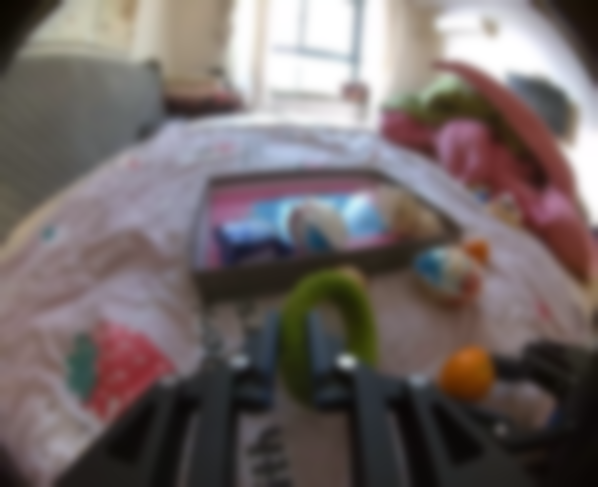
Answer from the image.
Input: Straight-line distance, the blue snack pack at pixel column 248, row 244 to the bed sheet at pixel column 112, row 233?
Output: 205 mm.
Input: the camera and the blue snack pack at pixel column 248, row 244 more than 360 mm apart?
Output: No.
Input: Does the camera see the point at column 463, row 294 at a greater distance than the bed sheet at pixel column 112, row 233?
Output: No.
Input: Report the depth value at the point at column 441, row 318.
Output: 168 mm.
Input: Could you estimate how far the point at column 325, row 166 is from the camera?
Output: 491 mm.
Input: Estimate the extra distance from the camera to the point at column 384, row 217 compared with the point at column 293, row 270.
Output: 79 mm.
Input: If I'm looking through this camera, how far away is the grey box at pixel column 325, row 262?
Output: 188 mm.
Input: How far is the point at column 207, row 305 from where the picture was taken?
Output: 180 mm.
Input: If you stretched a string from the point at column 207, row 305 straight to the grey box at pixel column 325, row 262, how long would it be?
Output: 104 mm.
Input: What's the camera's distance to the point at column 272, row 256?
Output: 211 mm.
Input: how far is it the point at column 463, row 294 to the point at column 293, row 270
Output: 148 mm.
